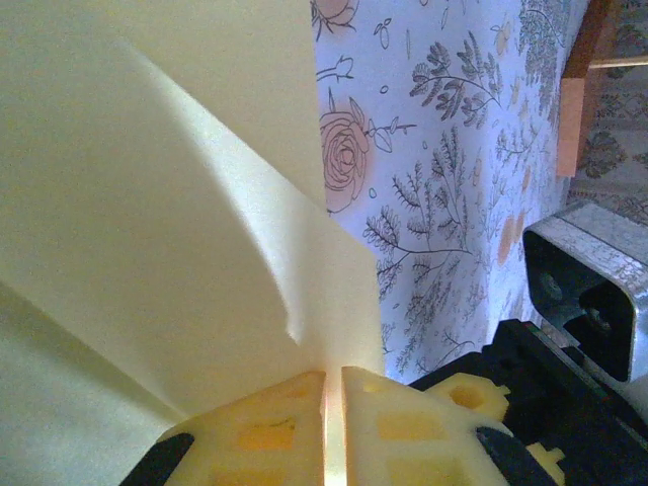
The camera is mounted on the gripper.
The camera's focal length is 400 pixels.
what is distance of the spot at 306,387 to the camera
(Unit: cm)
8.1 centimetres.
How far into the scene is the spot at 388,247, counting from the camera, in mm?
136 millimetres.
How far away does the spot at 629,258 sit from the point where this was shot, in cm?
10.3 centimetres.
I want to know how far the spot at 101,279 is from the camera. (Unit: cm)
6.1 centimetres.
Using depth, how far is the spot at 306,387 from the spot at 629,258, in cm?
9.0 centimetres.
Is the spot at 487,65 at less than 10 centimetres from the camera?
No.
